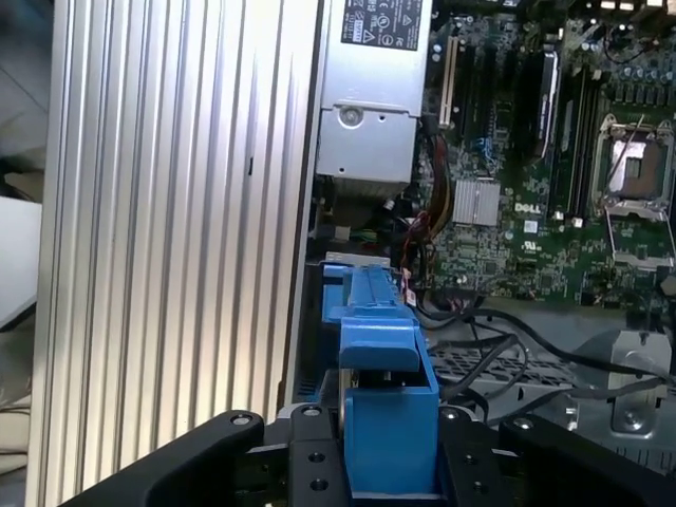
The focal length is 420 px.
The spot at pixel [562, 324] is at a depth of 17.1 in.
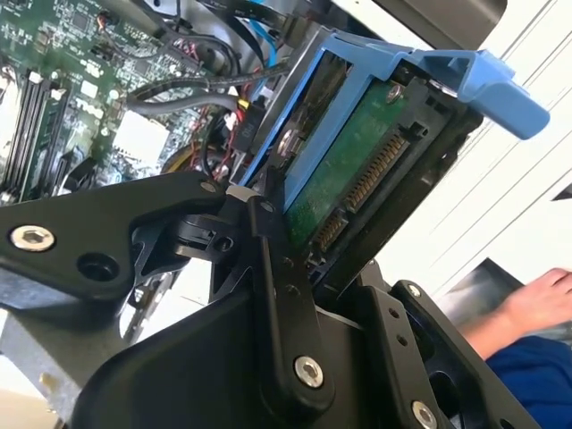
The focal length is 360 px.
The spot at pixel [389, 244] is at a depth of 17.8 in.
